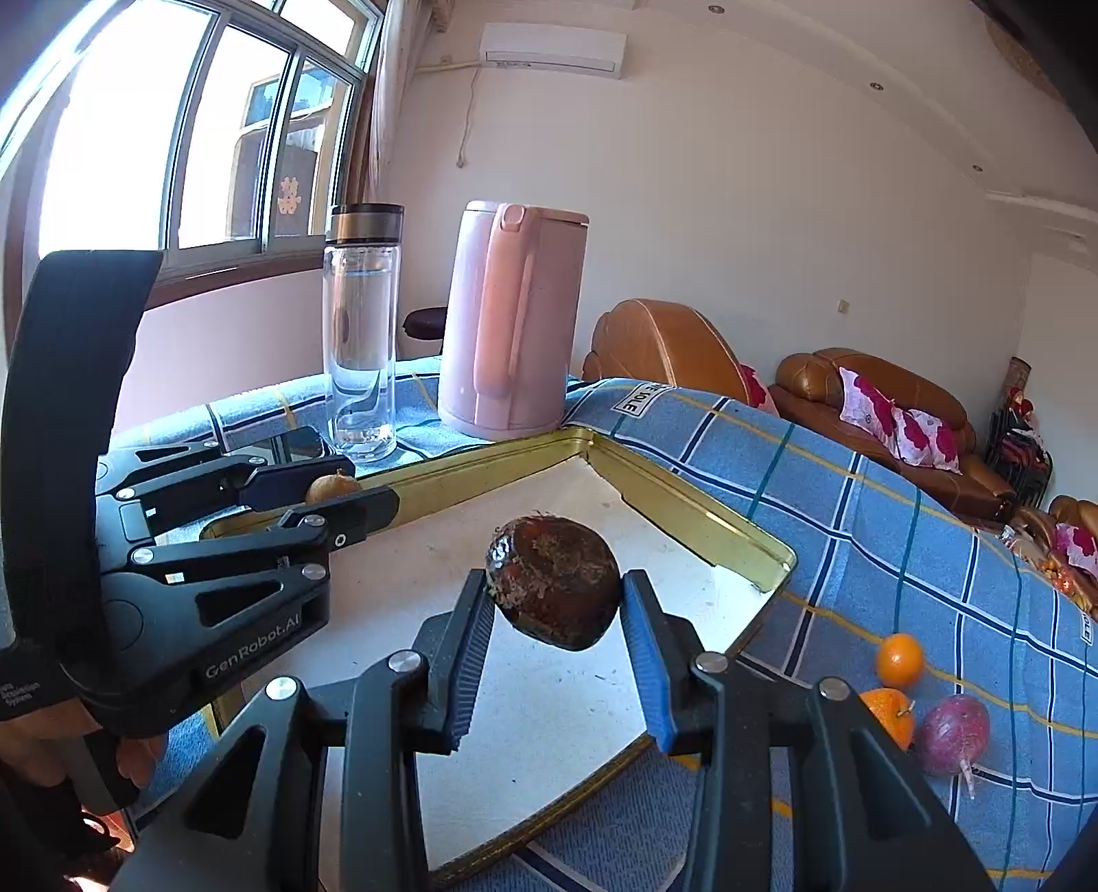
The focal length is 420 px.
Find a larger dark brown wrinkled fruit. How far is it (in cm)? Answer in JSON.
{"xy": [555, 593], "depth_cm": 10.6}
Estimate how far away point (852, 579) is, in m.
0.254
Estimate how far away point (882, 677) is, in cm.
18.0
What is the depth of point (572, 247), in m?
0.343
